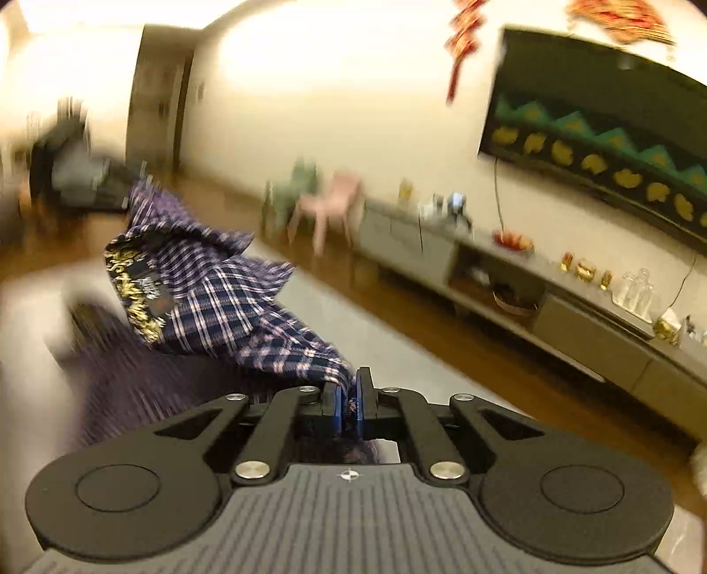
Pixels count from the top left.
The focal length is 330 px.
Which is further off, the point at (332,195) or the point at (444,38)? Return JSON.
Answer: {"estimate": "point at (332,195)"}
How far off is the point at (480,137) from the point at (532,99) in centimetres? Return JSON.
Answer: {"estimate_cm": 38}
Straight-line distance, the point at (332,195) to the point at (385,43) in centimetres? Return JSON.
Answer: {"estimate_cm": 118}
